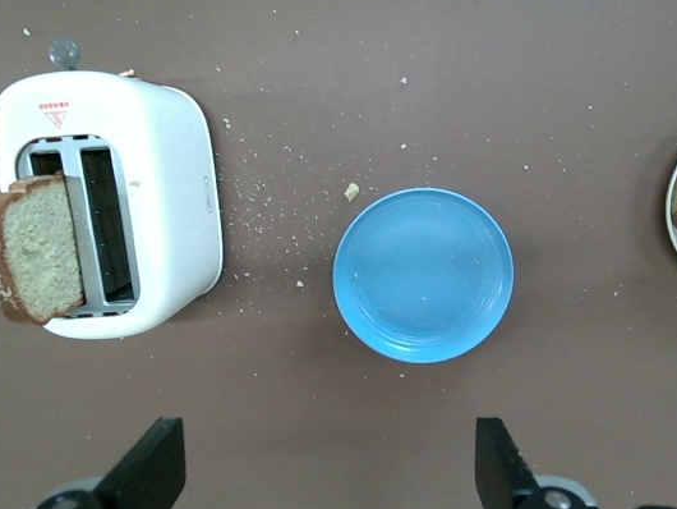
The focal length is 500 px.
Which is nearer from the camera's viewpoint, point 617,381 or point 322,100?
point 322,100

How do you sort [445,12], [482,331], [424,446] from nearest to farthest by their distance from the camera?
1. [445,12]
2. [482,331]
3. [424,446]

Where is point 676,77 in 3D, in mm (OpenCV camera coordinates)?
(360, -189, 501)

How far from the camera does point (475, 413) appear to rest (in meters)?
0.593

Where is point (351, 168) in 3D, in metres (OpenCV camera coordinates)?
(0.015, -0.095, 0.545)

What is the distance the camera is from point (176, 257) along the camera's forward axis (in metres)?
0.434

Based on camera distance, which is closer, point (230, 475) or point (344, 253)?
point (344, 253)

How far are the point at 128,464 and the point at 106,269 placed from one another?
0.346 meters

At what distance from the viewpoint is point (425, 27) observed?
1.671 ft

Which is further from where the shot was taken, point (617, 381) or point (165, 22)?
point (617, 381)

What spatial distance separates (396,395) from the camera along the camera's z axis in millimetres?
595

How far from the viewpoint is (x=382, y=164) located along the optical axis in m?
0.541

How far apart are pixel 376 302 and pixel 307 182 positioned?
0.156m

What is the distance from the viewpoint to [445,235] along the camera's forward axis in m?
0.544

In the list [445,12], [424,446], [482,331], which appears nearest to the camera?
[445,12]

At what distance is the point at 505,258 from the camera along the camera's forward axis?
0.531 metres

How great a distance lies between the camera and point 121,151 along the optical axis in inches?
15.53

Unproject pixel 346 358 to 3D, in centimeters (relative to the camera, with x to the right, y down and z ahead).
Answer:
(1.0, 12.3, 59.0)

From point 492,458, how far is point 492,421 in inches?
0.66

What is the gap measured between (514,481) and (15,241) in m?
0.363

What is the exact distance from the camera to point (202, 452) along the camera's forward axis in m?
0.628

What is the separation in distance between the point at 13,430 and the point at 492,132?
0.680m

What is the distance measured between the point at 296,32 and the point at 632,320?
0.497 m
